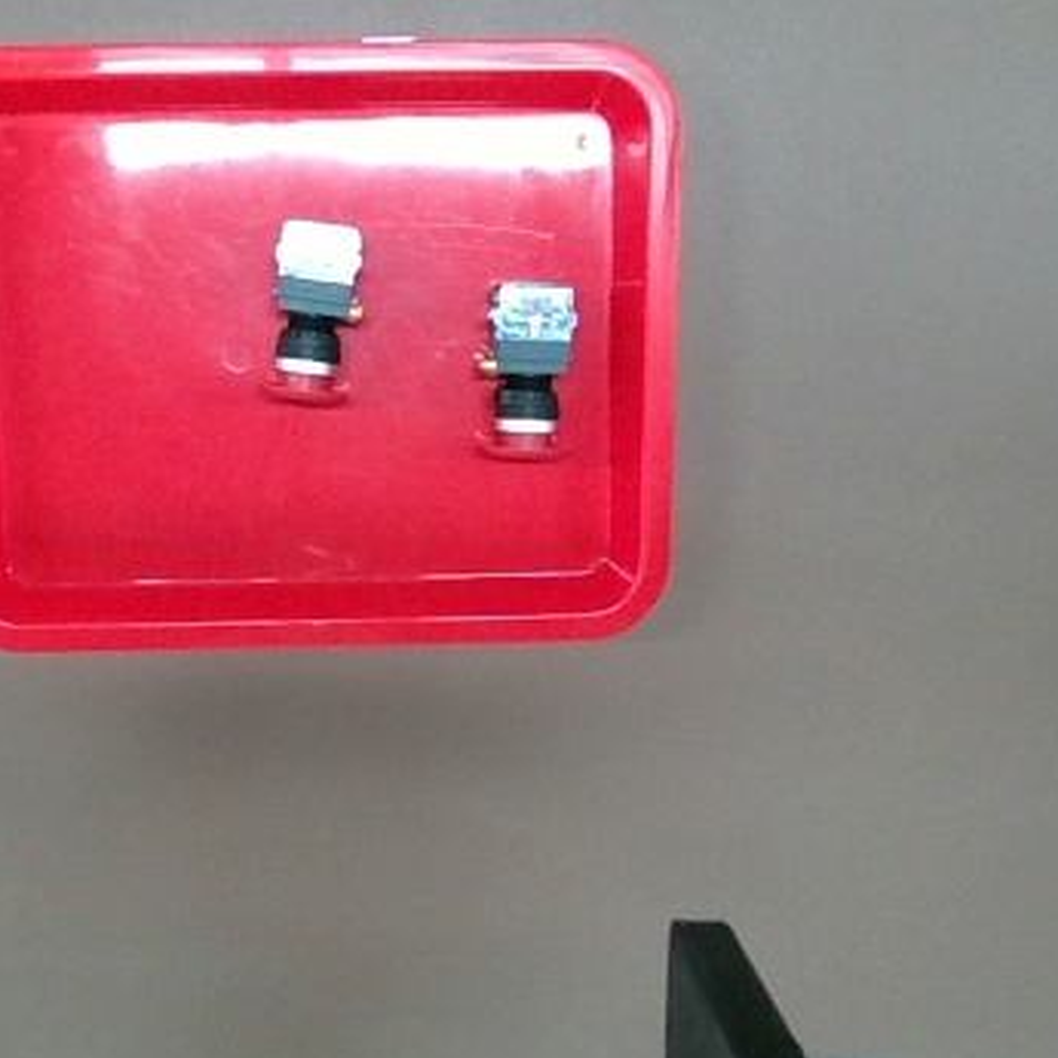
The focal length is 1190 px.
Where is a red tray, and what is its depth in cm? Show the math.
Position in the image: (130, 498)
Endpoints: (289, 46), (299, 643)
Size in the image = √((299 - 289)² + (643 - 46)²) = 597 px
Actual size ≈ 26.4 cm
Depth = focal length · actual size / size in the image = 1190 · 26.4 / 597 = 52.6 cm
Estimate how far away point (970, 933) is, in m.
0.615
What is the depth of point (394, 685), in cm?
58.1
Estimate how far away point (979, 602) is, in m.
0.583
